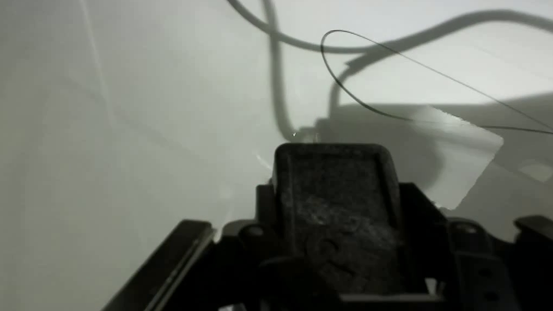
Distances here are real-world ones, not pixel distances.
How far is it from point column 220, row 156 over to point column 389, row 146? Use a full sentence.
Going straight from point column 220, row 156 to point column 389, row 146 covers 10.5 centimeters.
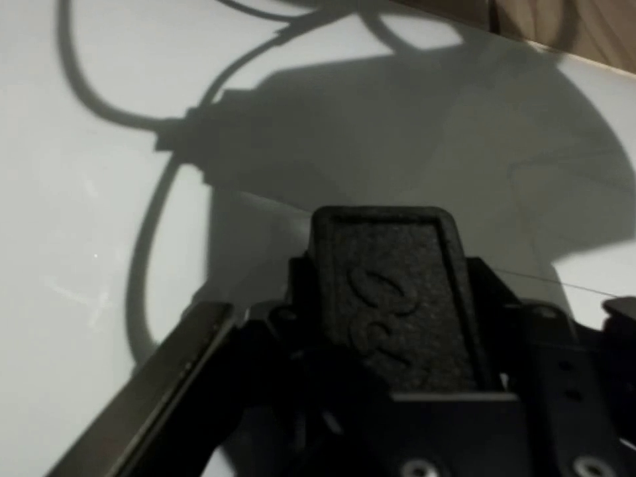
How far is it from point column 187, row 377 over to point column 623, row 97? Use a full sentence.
Going straight from point column 187, row 377 to point column 623, row 97 covers 42.2 centimeters.
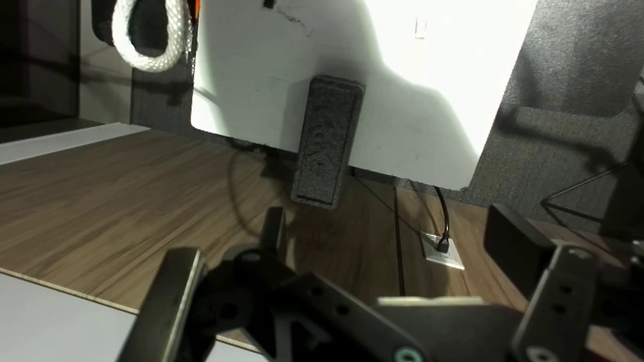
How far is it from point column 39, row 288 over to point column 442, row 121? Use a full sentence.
Going straight from point column 39, row 288 to point column 442, row 121 covers 52.8 centimeters.
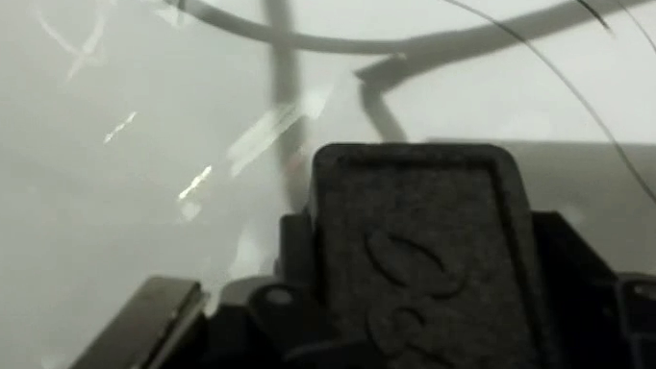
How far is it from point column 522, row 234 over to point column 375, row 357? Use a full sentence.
Going straight from point column 522, row 234 to point column 375, row 357 covers 6.4 centimeters.
